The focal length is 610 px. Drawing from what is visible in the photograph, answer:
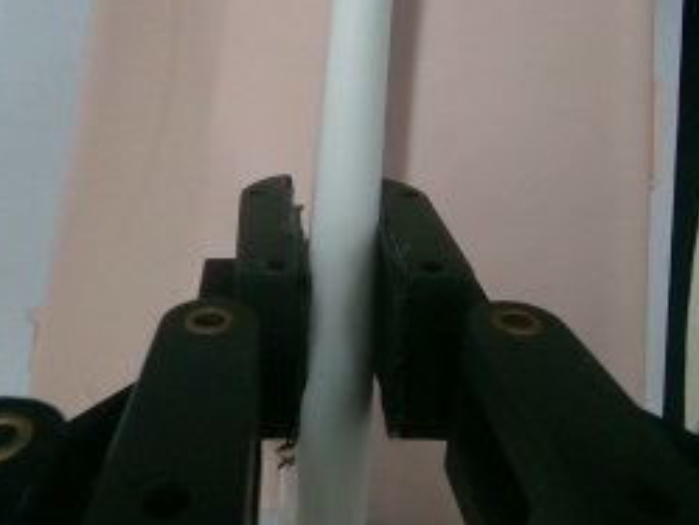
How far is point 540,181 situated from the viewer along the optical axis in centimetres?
15.7

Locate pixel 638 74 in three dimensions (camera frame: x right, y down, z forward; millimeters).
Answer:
(74, -48, 162)

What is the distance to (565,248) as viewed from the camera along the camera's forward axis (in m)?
0.16

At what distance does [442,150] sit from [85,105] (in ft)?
0.34

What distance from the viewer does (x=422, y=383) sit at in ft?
0.29

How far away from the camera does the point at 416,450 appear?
0.469 feet

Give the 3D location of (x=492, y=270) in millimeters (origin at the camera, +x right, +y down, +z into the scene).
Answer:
(34, 2, 153)

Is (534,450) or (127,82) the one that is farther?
(127,82)

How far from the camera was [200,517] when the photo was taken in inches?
1.95

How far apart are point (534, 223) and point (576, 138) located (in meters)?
0.02

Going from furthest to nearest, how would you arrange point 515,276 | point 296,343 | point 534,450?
point 515,276
point 296,343
point 534,450

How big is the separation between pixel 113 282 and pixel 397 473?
0.286ft

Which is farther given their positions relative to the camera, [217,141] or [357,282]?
[217,141]

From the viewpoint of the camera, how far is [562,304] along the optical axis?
0.15 m

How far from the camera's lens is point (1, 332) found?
29.8 cm

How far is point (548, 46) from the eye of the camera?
0.16 m

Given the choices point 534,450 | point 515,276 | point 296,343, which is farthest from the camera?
point 515,276

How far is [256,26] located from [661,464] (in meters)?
0.15

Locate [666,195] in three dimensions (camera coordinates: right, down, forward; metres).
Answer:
(0.173, -0.038, 0.352)

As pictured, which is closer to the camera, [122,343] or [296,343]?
[296,343]

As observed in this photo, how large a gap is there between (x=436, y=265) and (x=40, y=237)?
279 mm

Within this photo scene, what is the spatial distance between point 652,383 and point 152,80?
0.981 ft

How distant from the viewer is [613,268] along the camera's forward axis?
15.7 cm
